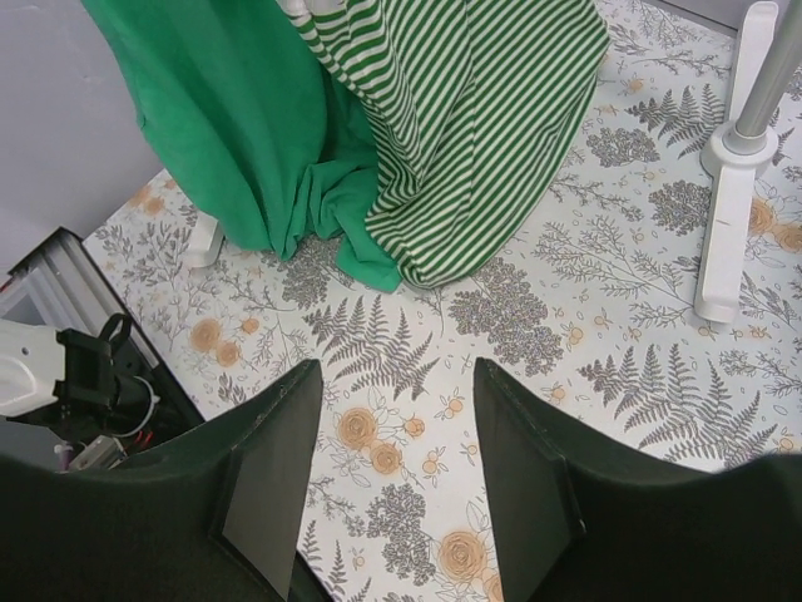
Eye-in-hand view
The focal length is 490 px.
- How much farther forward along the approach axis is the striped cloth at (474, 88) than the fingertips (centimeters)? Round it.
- 38 cm
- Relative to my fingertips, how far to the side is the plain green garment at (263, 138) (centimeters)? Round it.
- Left 13 cm
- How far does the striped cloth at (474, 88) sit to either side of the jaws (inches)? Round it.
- Right 3 in
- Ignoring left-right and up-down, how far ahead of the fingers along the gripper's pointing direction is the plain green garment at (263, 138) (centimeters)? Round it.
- 34 cm
